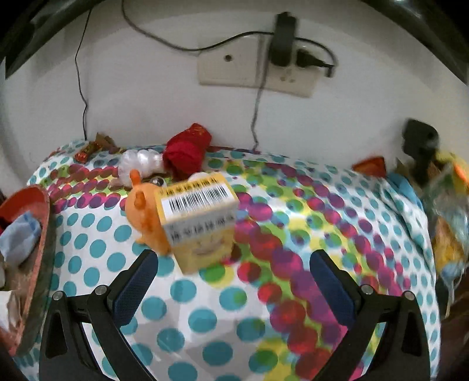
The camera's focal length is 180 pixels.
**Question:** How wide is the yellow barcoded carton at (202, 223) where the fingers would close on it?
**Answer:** Around 0.049 m.

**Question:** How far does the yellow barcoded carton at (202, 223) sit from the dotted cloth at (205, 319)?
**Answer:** Around 0.092 m.

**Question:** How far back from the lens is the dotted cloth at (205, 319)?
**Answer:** Around 0.131 m.

